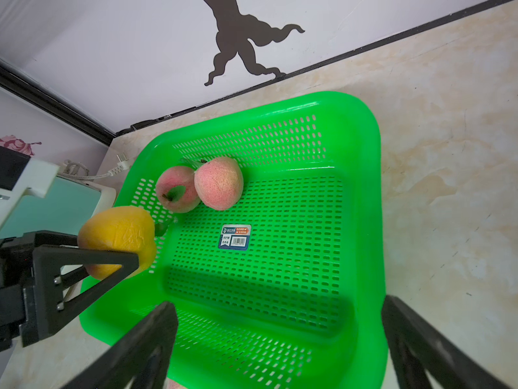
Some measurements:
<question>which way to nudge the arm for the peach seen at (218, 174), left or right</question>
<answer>left</answer>
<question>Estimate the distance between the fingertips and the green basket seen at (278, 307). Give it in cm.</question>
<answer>18.8 cm</answer>
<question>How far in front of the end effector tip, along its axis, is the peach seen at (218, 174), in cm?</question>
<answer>22.1 cm</answer>
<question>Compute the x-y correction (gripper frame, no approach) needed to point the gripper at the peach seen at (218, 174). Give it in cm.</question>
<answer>left: 8.9 cm and down: 3.4 cm</answer>
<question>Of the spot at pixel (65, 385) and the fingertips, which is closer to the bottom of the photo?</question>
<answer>the spot at pixel (65, 385)</answer>
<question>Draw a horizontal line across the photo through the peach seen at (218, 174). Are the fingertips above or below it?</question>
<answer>below</answer>
